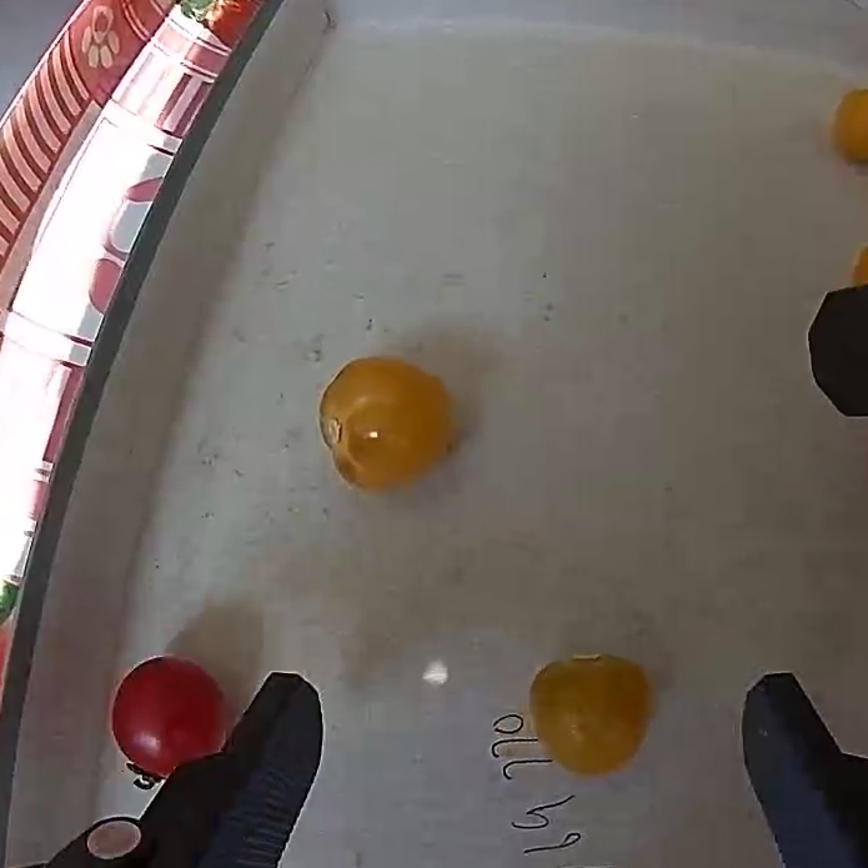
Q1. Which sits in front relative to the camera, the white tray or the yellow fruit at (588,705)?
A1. the yellow fruit

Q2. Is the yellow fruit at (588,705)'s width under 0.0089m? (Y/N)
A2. N

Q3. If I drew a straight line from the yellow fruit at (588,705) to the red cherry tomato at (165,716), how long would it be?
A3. 0.074m

